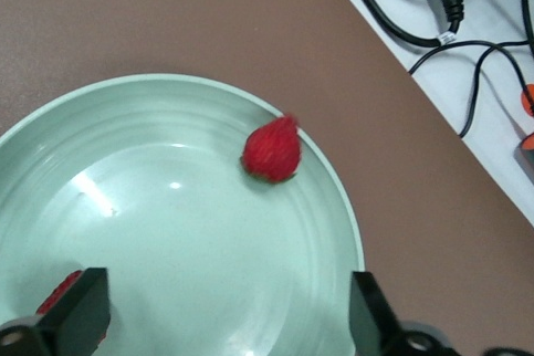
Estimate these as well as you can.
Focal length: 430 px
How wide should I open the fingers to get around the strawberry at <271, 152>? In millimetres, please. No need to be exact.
32 millimetres
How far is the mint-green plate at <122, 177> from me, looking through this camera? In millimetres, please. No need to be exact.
218 millimetres
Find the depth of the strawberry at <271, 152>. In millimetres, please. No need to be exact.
220 millimetres
